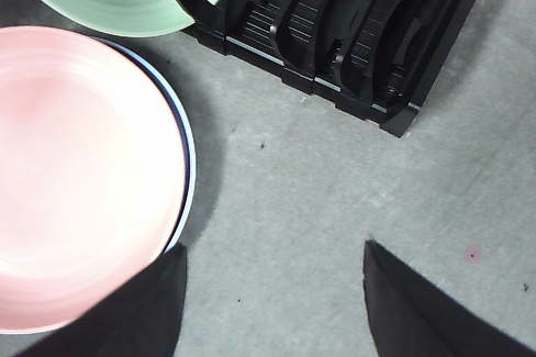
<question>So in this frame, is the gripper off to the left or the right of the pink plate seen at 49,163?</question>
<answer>right</answer>
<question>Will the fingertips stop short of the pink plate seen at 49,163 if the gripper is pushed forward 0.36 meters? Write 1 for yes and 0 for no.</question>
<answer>0</answer>
